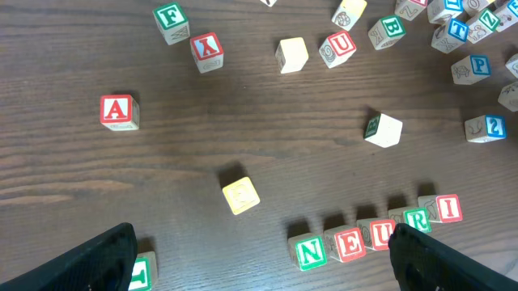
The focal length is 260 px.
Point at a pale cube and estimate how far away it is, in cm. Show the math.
Pixel: (385, 126)
Edge pixels: (368, 125), (399, 137)
Apparent span = sqrt((399 - 368)^2 + (137 - 125)^2) = 33 px
Real span ≈ 3.8 cm
Distance = focal length * real span / apparent span = 260 * 3.8 / 33 = 29.9 cm
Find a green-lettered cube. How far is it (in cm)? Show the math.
Pixel: (171, 19)
Edge pixels: (159, 28), (186, 17)
Apparent span = sqrt((186 - 159)^2 + (28 - 17)^2) = 29 px
Real span ≈ 3.4 cm
Distance = focal length * real span / apparent span = 260 * 3.4 / 29 = 30.5 cm
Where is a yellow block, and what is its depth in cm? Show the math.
Pixel: (241, 196)
Edge pixels: (234, 182), (247, 209)
Apparent span = sqrt((247 - 234)^2 + (209 - 182)^2) = 30 px
Real span ≈ 3.0 cm
Distance = focal length * real span / apparent span = 260 * 3.0 / 30 = 26.0 cm
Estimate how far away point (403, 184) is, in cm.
33.7
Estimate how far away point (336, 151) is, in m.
0.330
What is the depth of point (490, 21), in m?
0.379
